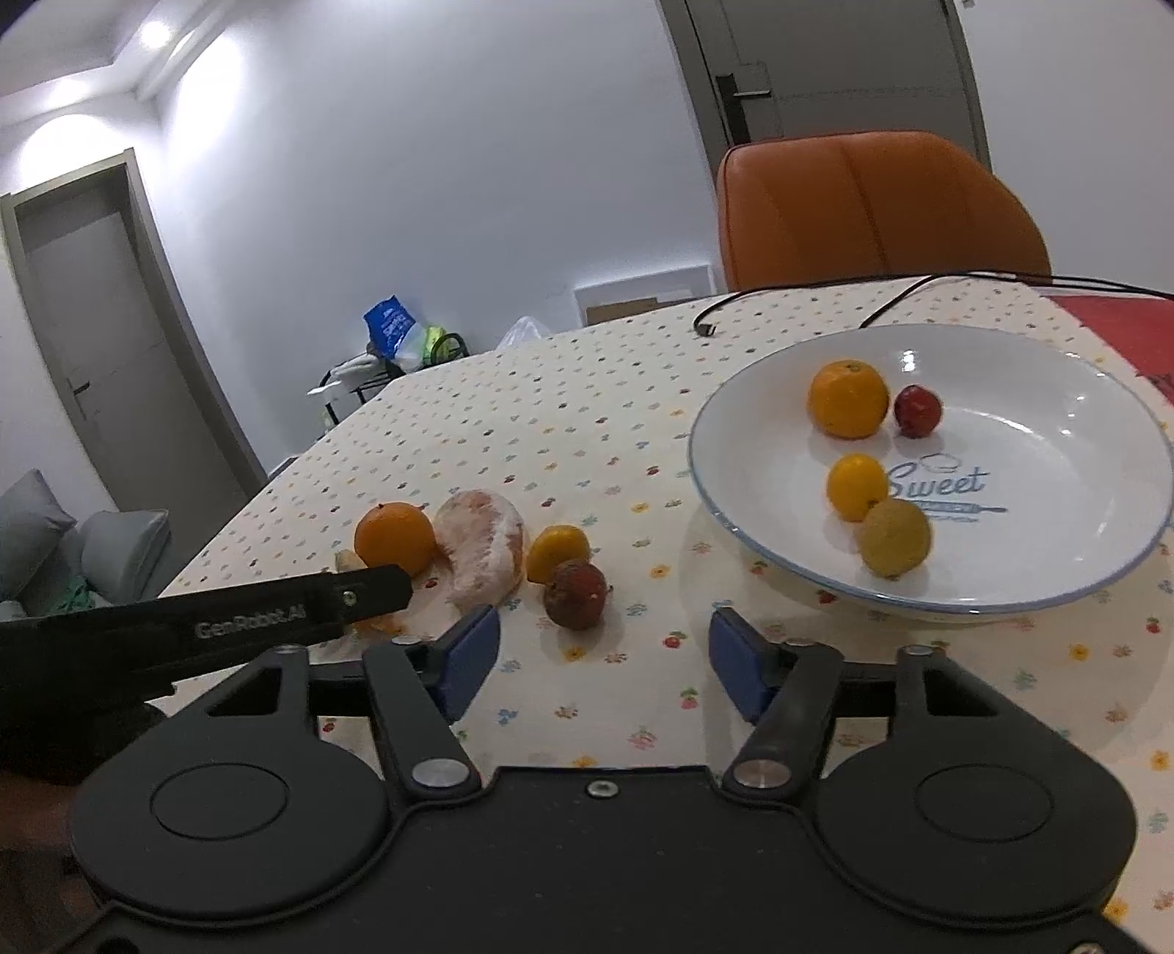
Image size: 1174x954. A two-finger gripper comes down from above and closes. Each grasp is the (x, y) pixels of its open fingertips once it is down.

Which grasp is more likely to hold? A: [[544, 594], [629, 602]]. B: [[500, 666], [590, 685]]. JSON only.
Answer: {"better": "A", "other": "misses"}

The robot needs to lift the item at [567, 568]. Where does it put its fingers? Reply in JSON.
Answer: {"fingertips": [[553, 564], [608, 665]]}

